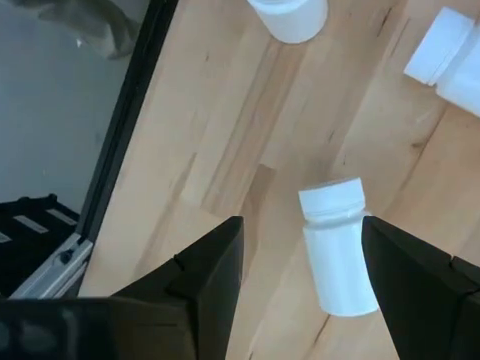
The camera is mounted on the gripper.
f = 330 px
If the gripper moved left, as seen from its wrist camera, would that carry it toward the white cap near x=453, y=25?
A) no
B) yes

A

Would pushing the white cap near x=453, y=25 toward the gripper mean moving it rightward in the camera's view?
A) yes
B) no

B

